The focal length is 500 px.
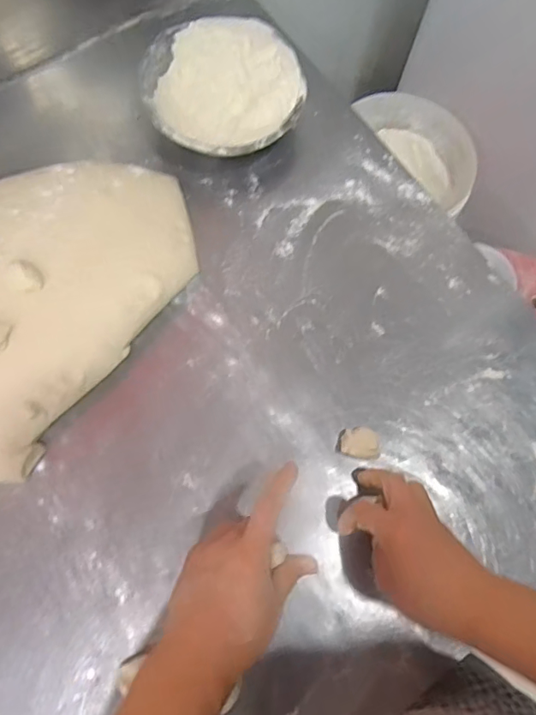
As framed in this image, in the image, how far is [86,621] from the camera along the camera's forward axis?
43.3 cm

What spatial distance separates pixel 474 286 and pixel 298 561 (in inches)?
13.72

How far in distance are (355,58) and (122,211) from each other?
2.494ft

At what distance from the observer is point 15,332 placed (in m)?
0.452

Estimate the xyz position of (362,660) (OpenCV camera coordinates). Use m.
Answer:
(0.082, 0.264, 0.435)

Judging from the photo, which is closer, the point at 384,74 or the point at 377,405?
the point at 377,405

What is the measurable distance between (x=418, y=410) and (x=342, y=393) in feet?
0.257

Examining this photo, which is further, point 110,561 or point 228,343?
point 228,343

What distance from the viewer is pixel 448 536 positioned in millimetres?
395

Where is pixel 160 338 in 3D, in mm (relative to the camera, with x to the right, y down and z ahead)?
(-110, -20, 511)

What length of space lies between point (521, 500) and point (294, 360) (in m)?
0.260

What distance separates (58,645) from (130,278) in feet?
1.084

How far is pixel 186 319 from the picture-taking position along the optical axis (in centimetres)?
51.9

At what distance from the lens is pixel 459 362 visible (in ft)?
1.714

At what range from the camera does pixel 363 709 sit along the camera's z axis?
42.6 cm

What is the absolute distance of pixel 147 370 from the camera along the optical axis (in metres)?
0.497

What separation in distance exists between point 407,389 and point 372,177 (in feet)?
0.833

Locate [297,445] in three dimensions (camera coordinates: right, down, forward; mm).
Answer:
(29, 86, 487)

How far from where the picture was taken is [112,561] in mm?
449

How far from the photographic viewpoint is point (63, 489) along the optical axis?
0.464 m

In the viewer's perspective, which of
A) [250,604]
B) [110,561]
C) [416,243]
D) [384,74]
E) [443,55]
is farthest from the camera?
[384,74]

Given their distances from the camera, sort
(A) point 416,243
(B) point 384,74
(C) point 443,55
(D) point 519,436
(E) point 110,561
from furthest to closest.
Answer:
(B) point 384,74, (C) point 443,55, (A) point 416,243, (D) point 519,436, (E) point 110,561

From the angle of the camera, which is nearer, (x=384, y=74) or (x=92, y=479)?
(x=92, y=479)
